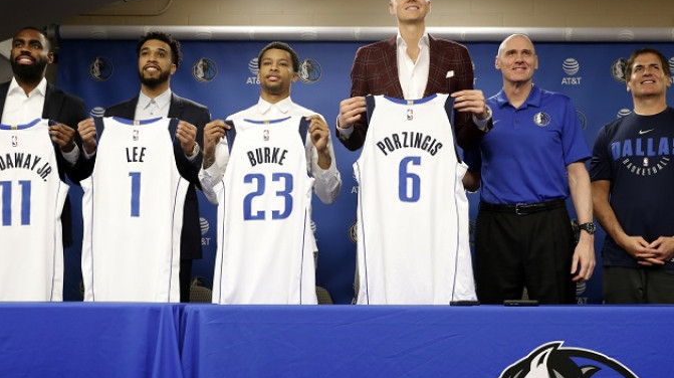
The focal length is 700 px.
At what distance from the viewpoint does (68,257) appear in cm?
452

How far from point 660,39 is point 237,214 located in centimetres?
333

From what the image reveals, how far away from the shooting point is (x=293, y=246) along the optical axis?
2.64 meters

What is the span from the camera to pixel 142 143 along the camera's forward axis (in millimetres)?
2821

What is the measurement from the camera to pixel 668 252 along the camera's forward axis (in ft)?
10.1

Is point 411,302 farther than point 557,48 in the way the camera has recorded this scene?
No

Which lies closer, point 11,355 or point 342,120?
point 11,355

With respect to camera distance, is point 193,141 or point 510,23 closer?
point 193,141

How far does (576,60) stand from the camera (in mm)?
4684

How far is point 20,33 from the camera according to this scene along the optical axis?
327cm

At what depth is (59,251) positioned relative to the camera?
2.84m

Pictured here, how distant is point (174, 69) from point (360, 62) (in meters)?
0.99

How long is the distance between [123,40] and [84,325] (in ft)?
10.7

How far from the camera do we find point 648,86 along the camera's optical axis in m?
3.30

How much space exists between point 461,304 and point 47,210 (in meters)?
1.78

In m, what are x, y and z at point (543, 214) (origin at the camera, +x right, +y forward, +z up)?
(0.86, 2.93, -0.11)

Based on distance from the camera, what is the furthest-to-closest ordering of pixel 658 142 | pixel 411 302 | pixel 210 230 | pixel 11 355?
pixel 210 230
pixel 658 142
pixel 411 302
pixel 11 355

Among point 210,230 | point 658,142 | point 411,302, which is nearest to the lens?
point 411,302

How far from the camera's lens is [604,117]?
4623 millimetres

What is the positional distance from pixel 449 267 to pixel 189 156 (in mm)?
1137

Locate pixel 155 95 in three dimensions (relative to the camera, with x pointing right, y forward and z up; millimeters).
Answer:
(-853, 3292, 441)

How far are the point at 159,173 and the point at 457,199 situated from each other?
46.3 inches

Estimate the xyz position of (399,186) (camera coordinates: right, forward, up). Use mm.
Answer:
(237, 2674, 10)
